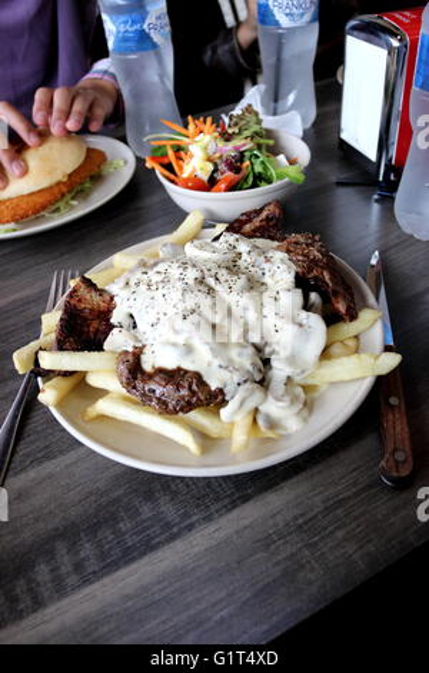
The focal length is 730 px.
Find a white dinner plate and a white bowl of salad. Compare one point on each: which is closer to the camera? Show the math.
White dinner plate: at (218, 450), depth ≈ 50.9 cm
White bowl of salad: at (228, 163), depth ≈ 74.8 cm
Depths: 50.9 < 74.8
Closer to the camera: white dinner plate
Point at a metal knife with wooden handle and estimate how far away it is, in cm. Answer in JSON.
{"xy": [389, 397], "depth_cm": 55.1}
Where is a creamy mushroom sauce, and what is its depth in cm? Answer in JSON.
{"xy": [225, 325], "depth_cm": 53.3}
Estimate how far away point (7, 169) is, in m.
0.79
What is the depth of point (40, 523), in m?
0.51
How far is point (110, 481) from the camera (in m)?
0.54
